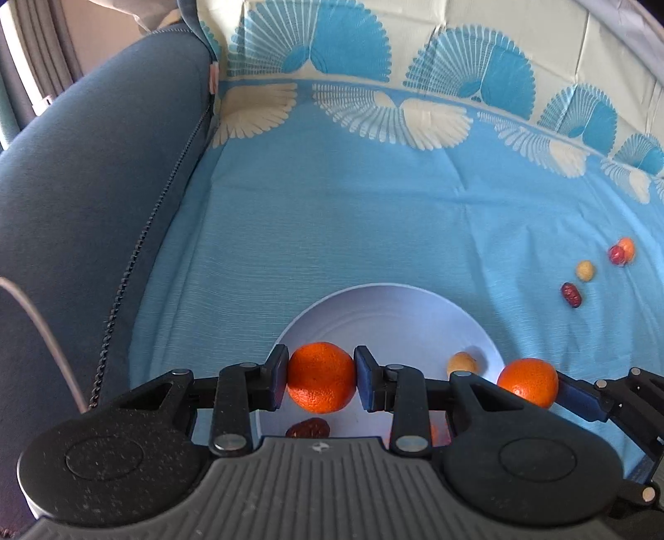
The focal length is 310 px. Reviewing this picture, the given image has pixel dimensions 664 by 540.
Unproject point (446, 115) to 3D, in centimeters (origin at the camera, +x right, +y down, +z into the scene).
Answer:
(20.4, -26.7, 43.1)

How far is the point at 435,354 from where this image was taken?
0.24 metres

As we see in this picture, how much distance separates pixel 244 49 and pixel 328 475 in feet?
1.69

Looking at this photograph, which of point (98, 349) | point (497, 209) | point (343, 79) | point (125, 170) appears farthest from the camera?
point (343, 79)

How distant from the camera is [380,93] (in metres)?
0.44

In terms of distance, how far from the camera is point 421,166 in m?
0.37

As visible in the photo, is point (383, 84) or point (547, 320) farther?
point (383, 84)

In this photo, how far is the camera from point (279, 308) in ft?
0.84

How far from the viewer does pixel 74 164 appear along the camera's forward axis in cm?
17.3

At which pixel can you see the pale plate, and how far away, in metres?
(399, 316), 0.249 metres

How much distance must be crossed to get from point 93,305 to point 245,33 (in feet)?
1.40

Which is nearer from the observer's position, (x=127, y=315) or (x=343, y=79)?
(x=127, y=315)

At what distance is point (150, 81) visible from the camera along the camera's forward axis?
0.26 meters

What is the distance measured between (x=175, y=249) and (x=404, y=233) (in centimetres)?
23.4

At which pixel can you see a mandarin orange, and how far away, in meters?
[322, 377], 0.130 meters

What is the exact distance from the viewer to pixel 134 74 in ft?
0.81

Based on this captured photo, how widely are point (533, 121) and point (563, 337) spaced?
0.46 metres

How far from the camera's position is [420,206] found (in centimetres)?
33.3

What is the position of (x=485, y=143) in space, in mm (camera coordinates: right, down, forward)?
(259, -212, 411)

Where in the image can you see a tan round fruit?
[462, 364]
